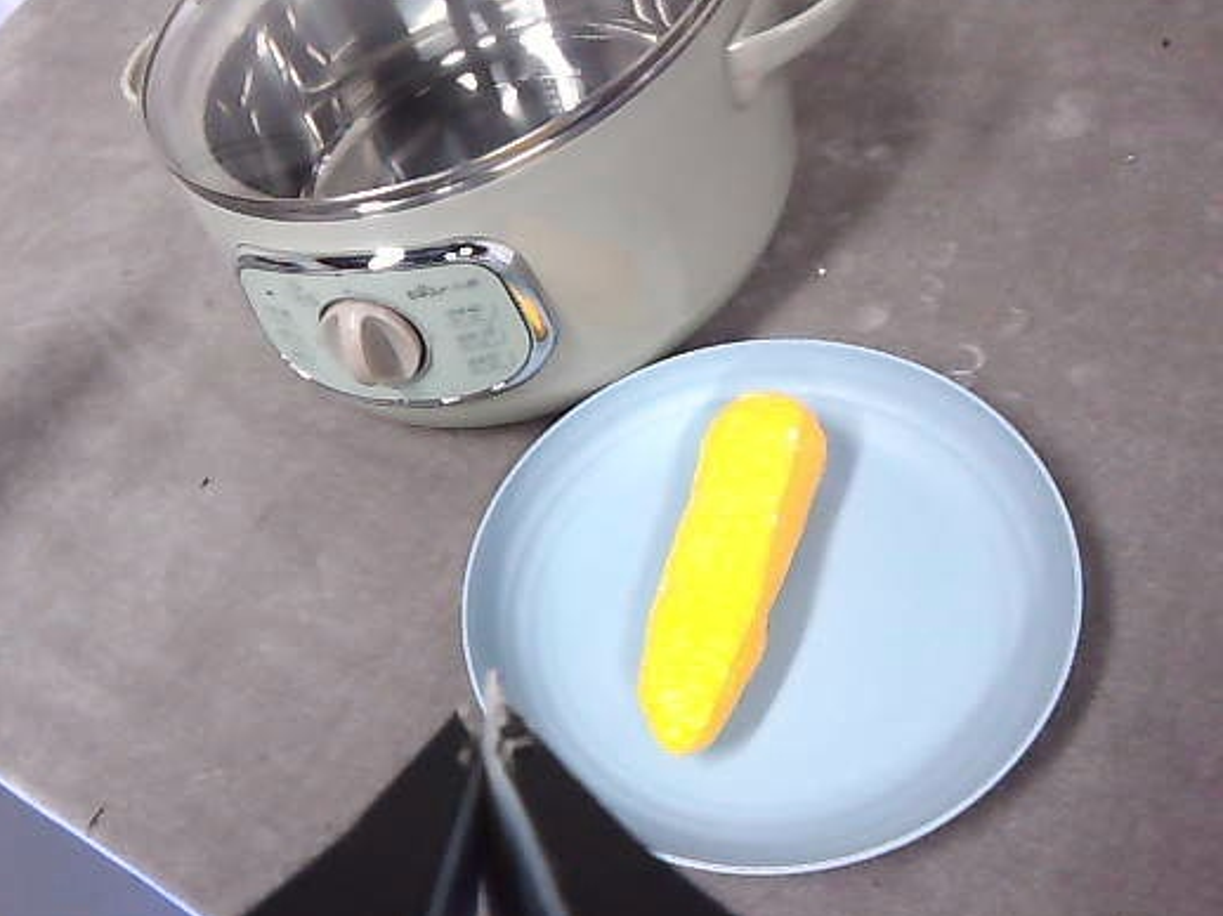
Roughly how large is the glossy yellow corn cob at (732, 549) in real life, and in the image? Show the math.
Physical size: about 12.8 cm
Edges: (667, 747), (783, 395)
Apparent size = sqrt((783 - 667)^2 + (747 - 395)^2) = 371 px
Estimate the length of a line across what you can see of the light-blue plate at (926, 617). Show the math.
Physical size: about 19.5 cm
Edges: (575, 412), (995, 781)
Apparent size = sqrt((995 - 575)^2 + (781 - 412)^2) = 559 px
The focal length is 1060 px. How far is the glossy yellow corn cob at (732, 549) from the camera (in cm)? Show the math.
Depth = focal length * physical size / apparent size = 1060 * 12.8 / 371 = 36.6 cm
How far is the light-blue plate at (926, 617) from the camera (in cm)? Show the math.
Depth = focal length * physical size / apparent size = 1060 * 19.5 / 559 = 37.0 cm
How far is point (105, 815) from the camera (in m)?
0.417
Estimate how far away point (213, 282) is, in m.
0.576
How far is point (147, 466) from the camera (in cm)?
51.5
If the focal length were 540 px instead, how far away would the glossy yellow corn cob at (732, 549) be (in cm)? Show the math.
Depth = focal length * physical size / apparent size = 540 * 12.8 / 371 = 18.6 cm
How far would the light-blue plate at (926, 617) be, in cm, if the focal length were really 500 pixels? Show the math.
Depth = focal length * physical size / apparent size = 500 * 19.5 / 559 = 17.4 cm
